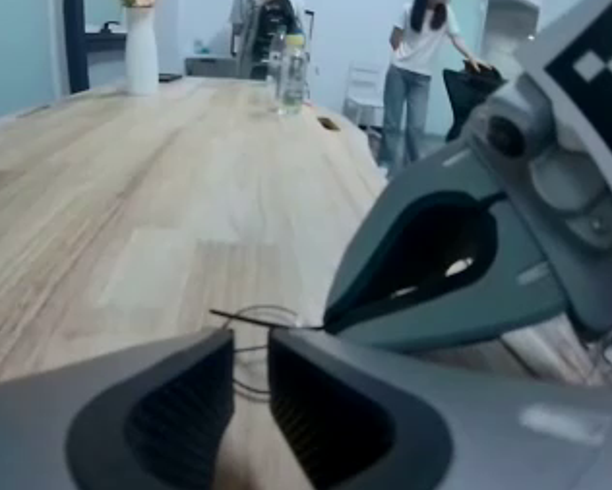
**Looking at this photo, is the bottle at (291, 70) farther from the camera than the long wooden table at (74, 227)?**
yes

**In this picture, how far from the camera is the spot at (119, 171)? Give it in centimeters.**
28.9 centimeters

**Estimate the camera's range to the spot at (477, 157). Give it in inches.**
4.3 inches

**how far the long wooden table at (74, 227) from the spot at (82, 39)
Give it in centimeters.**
136.5 centimeters

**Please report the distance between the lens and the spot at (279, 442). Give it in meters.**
0.124 meters

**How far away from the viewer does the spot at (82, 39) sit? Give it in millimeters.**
866 millimeters

